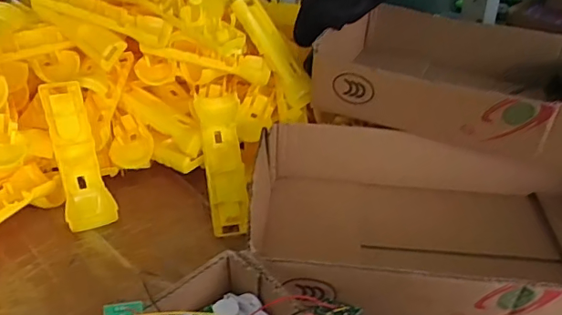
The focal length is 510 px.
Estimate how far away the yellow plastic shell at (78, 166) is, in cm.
55.3
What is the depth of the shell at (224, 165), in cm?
55.8
